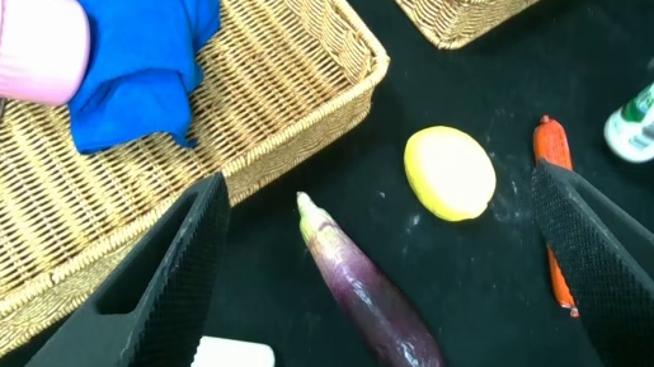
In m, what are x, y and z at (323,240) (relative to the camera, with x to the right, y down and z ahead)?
(-0.002, 0.043, 0.306)

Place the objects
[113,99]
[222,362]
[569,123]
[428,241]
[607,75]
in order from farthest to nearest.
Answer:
[607,75], [569,123], [428,241], [113,99], [222,362]

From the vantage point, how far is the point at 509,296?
0.33 m

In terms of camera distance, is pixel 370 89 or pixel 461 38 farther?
pixel 461 38

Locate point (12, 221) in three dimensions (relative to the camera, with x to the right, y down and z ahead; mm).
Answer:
(-228, 28, 306)

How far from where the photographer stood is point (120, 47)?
299mm

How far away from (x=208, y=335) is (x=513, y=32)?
0.41 metres

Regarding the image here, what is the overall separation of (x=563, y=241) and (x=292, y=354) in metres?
0.24

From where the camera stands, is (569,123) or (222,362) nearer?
(222,362)

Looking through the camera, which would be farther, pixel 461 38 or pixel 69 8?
pixel 461 38

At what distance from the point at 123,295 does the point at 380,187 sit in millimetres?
288

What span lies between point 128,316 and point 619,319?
9.6 cm

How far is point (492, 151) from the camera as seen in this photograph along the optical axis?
0.38 meters

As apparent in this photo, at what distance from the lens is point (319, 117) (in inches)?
11.59

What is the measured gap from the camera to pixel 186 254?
91 millimetres

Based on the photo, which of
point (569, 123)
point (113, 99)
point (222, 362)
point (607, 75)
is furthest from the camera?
point (607, 75)

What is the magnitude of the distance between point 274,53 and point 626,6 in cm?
41.0

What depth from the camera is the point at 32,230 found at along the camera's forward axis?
0.30m

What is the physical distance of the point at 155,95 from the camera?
30.4 cm

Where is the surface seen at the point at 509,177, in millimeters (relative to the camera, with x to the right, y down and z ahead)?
(169, -6, 370)

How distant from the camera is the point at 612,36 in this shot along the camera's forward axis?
44.1cm

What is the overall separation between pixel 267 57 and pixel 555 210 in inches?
12.54

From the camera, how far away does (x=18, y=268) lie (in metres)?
0.29
